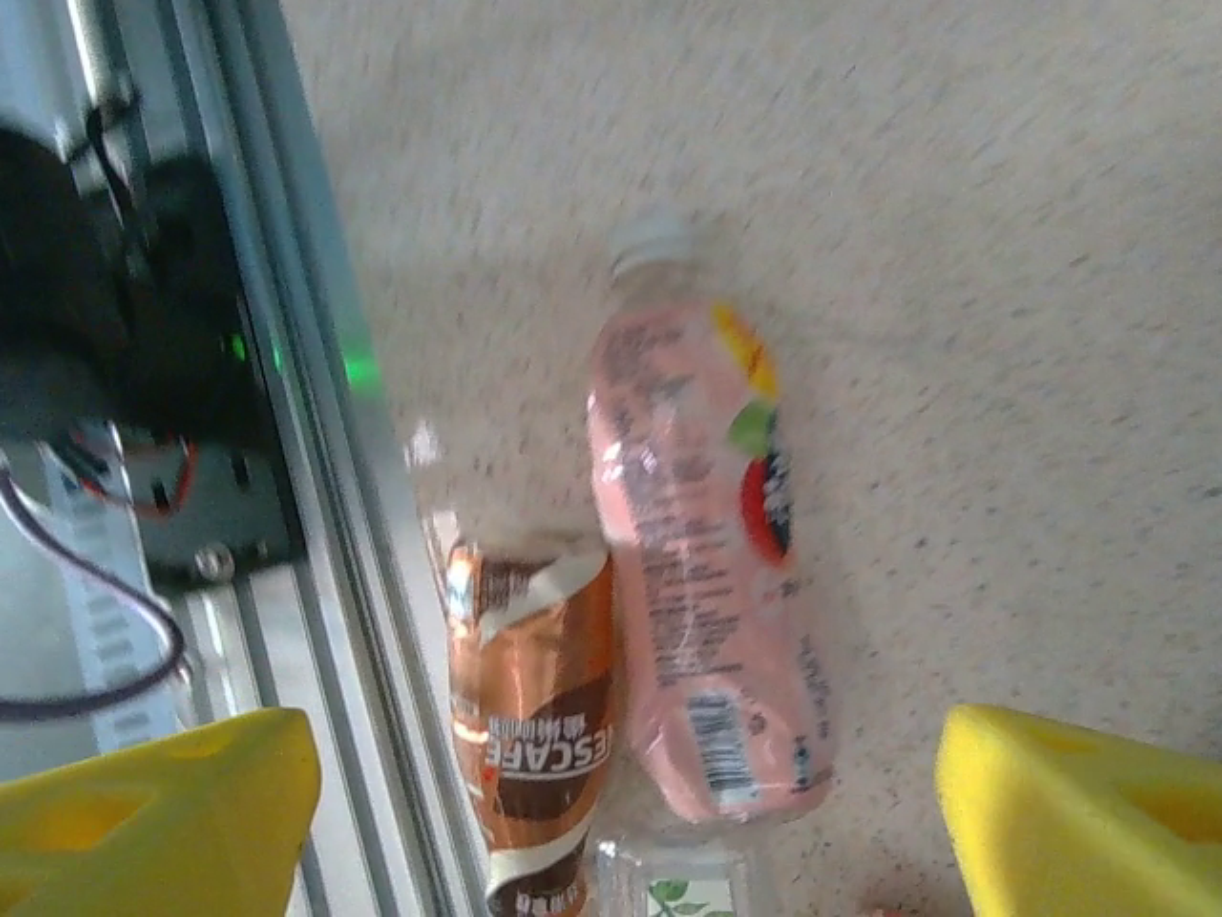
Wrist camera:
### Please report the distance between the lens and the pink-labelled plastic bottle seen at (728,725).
The pink-labelled plastic bottle seen at (728,725) sits about 23.3 centimetres away.

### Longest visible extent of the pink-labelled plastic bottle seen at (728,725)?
I'd put the pink-labelled plastic bottle seen at (728,725) at 20.5 centimetres.

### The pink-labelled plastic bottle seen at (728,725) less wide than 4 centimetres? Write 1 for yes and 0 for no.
0

